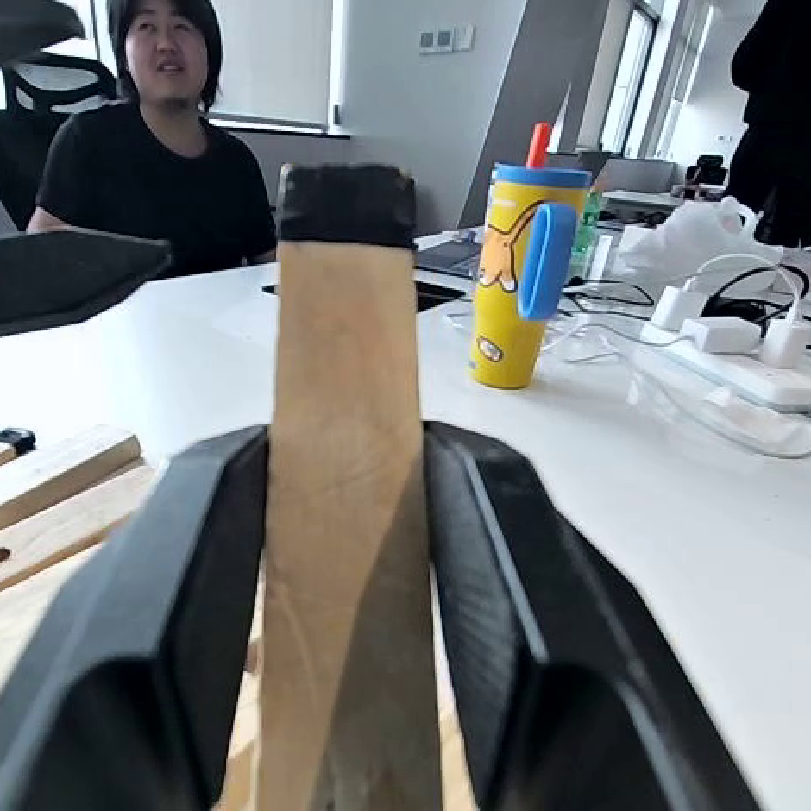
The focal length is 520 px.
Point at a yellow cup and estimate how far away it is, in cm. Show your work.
Pixel: (535, 207)
Opposite edges: (505, 386), (543, 169)
Span in pixels = √((543 - 505)² + (386 - 169)²) = 220 px
Actual span ≈ 20.1 cm
Depth = focal length × actual span / span in pixels = 520 × 20.1 / 220 = 47.5 cm
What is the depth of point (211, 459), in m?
0.079
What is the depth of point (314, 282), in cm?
10.1
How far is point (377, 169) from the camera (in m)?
0.105
